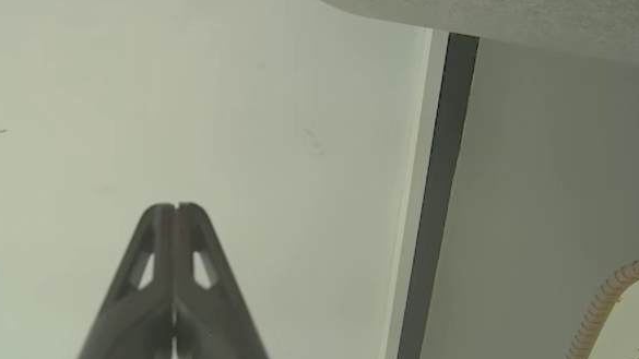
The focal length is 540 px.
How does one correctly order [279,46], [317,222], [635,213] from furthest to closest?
[317,222], [279,46], [635,213]

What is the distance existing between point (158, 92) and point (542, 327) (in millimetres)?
519

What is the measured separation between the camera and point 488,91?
725 mm

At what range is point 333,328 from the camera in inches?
32.49

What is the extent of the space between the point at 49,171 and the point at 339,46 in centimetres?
38.2

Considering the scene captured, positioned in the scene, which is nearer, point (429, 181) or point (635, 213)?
point (635, 213)

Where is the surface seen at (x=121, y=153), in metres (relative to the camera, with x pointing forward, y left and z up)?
(0.617, 0.239, 0.034)

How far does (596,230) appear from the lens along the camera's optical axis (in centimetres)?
59.4

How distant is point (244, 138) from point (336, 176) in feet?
0.460

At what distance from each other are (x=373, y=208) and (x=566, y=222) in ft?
0.764

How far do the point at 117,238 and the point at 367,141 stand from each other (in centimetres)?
35.0

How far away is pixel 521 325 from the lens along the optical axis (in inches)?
27.36

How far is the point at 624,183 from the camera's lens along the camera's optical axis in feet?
1.853

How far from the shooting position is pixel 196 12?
0.592m

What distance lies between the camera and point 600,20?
0.657ft

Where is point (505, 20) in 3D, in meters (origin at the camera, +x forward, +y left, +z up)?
(0.248, -0.076, 0.067)

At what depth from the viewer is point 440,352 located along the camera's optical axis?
847 millimetres

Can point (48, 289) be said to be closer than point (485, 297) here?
Yes

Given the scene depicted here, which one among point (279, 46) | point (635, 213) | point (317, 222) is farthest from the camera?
point (317, 222)

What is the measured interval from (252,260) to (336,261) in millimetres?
124

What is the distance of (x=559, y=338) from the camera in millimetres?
641

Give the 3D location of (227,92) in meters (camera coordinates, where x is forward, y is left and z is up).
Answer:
(0.637, 0.110, 0.106)

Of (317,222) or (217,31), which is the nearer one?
(217,31)
